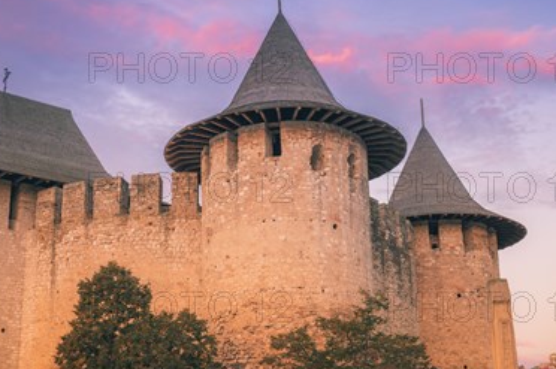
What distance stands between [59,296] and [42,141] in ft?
27.1

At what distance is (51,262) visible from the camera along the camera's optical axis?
3125cm

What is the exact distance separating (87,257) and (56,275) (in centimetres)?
172

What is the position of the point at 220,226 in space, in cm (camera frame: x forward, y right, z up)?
(2765, -208, -151)

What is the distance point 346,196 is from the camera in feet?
91.4

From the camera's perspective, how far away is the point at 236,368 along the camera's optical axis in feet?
84.8

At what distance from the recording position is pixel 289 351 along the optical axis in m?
24.2

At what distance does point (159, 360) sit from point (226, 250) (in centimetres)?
581

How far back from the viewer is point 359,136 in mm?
29556

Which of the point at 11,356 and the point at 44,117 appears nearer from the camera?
the point at 11,356

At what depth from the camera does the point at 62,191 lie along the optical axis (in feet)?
108

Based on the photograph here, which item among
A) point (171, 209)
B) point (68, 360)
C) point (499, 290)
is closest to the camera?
point (499, 290)

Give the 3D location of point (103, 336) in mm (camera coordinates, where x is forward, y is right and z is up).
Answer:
(23762, -5479, -4796)

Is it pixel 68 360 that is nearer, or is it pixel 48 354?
pixel 68 360

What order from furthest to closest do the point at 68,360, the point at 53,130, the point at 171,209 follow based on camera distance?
the point at 53,130 > the point at 171,209 > the point at 68,360

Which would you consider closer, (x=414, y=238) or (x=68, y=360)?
(x=68, y=360)

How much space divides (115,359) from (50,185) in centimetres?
1286

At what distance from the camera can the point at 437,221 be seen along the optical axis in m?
35.4

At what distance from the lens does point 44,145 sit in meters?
35.0

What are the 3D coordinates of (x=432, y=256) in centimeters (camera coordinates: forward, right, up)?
(3453, 687, -320)

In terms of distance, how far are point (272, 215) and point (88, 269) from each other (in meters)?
8.42

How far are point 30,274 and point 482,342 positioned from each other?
64.3 feet

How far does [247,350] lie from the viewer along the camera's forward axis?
2588 cm
